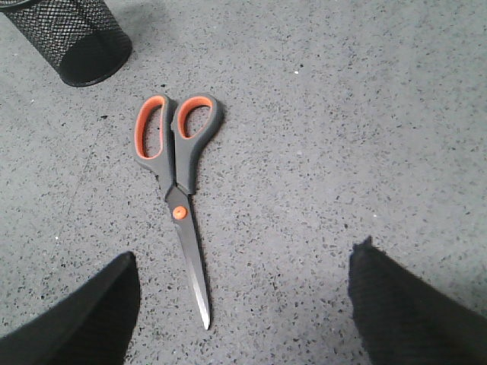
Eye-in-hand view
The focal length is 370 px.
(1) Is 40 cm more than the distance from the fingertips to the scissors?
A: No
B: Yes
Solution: B: Yes
